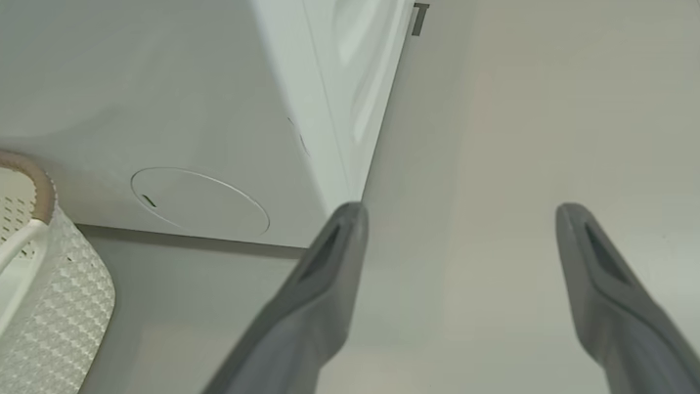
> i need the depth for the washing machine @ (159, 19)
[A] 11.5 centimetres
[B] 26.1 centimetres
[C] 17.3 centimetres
B
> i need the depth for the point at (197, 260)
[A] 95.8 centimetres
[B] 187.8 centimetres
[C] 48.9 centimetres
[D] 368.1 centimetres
C
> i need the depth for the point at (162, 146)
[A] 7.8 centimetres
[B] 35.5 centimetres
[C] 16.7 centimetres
B
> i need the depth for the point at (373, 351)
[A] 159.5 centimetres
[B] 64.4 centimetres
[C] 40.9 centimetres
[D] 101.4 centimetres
C
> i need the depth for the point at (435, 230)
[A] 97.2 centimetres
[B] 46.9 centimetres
B
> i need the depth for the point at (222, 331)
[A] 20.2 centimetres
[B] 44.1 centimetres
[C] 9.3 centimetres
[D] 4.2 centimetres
B
